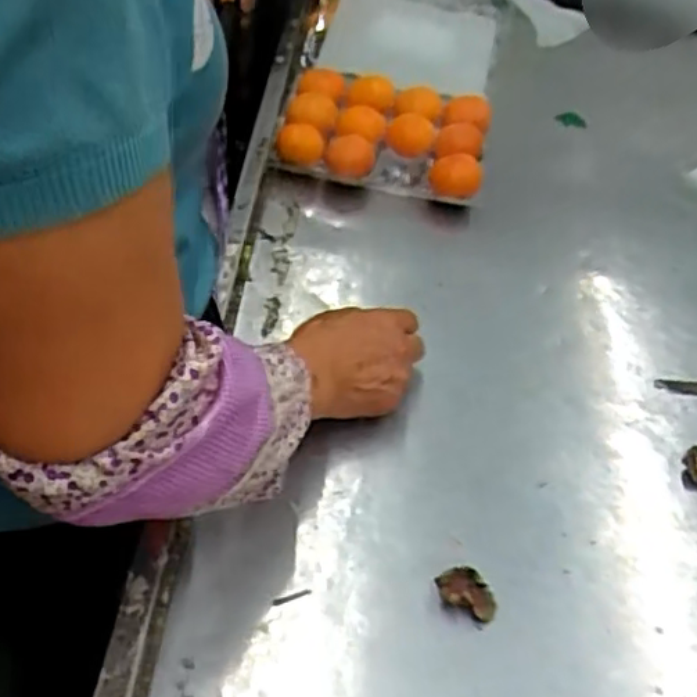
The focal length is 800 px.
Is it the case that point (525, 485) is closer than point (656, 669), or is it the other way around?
point (656, 669)

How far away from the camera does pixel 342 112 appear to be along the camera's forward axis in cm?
82.3

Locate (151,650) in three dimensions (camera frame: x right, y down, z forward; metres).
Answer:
(-0.124, 0.190, 0.494)

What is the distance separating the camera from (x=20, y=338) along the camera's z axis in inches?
11.06

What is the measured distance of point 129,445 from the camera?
0.319m

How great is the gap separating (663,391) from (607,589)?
18.8 cm

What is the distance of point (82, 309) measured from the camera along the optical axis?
0.286 meters

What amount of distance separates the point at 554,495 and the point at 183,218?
342 millimetres

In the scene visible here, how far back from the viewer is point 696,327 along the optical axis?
71.5 cm

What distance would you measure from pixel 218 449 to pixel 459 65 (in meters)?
0.663

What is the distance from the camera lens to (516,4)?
0.962 meters

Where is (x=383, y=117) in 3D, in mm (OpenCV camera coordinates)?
(35, -237, 821)

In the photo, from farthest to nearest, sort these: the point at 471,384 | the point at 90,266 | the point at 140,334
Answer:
the point at 471,384 → the point at 140,334 → the point at 90,266

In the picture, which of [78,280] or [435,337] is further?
[435,337]

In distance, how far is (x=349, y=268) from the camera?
75.1cm

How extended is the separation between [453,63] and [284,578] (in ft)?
2.030

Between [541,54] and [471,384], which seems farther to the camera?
[541,54]

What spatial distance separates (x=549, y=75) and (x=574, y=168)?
6.90 inches

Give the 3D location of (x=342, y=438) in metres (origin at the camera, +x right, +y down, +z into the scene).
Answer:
(-0.004, 0.070, 0.620)

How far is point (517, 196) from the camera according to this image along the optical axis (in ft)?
2.591

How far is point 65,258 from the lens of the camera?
0.866 feet

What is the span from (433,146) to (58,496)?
1.953ft

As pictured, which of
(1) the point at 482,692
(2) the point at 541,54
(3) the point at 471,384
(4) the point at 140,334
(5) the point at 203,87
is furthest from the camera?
(2) the point at 541,54
